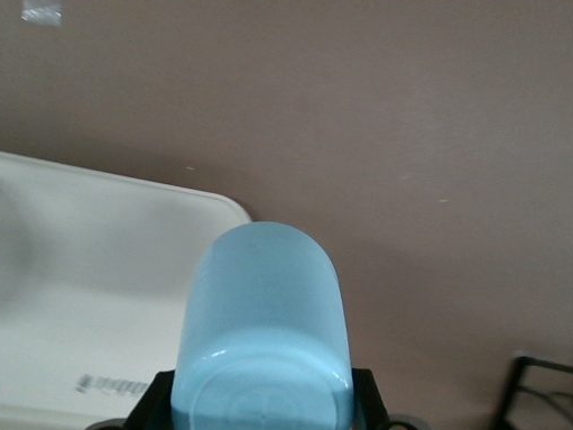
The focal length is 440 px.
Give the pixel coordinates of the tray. <99, 322>
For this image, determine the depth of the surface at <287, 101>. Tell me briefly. Roughly 12.6 inches from the viewpoint.
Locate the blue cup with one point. <262, 355>
